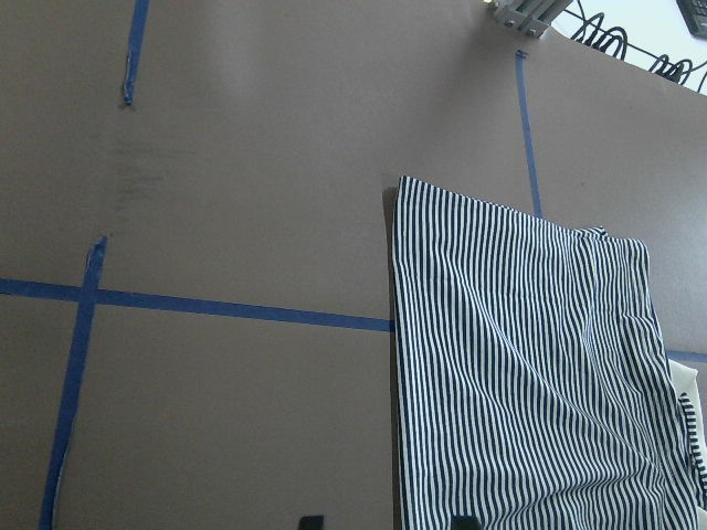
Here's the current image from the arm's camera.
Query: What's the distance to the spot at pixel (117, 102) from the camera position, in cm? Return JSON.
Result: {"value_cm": 38}
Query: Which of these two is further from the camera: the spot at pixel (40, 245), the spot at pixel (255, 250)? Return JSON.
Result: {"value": "spot at pixel (255, 250)"}
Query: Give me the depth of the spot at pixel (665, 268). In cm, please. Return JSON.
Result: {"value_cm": 59}
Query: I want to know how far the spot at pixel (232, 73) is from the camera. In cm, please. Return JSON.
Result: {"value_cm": 43}
